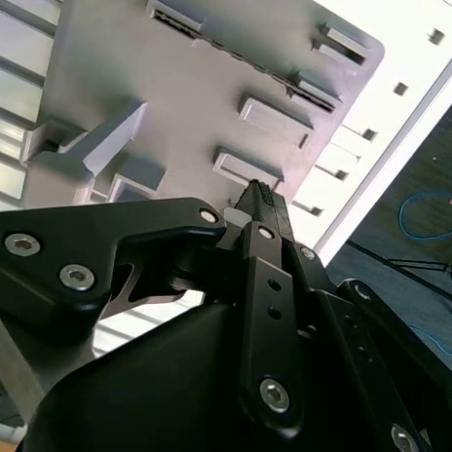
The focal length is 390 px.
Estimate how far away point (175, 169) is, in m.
0.32
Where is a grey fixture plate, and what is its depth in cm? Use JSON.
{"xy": [119, 53], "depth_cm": 27.9}
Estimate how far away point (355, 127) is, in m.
0.31
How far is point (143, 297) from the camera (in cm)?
11.0
